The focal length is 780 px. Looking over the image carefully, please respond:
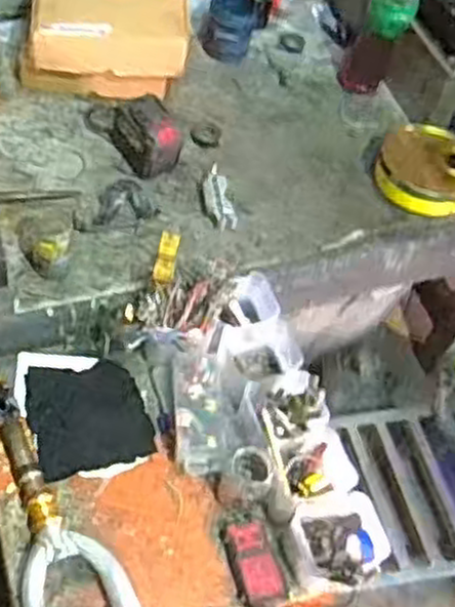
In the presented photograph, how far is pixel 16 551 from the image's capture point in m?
1.00

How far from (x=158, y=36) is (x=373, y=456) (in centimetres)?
87.4

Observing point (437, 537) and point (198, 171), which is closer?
point (198, 171)

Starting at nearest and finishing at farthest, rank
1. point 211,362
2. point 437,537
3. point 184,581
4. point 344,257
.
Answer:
point 184,581 → point 211,362 → point 344,257 → point 437,537

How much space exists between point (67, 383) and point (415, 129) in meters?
0.74

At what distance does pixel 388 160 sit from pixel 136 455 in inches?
26.98

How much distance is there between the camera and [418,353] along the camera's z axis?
1895mm

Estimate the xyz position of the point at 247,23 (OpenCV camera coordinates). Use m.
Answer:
(0.036, -0.540, 1.491)

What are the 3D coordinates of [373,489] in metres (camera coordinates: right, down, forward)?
(0.260, 0.340, 1.514)

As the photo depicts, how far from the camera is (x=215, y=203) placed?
127.3 centimetres

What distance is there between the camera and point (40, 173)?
4.165 feet

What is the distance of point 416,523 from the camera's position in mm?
1505

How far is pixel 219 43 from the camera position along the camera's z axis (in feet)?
4.95

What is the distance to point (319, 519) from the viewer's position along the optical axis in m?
1.09

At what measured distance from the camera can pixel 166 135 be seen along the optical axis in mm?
1242

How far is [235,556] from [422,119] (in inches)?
33.94

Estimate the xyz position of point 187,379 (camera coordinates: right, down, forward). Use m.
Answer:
(-0.062, 0.110, 1.142)

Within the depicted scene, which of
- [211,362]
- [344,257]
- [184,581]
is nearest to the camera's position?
[184,581]

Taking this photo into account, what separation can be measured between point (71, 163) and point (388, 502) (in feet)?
2.78

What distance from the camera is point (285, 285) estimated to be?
1272 mm

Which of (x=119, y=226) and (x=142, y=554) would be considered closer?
(x=142, y=554)

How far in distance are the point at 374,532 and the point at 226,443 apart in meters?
0.22

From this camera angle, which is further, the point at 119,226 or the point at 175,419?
the point at 119,226
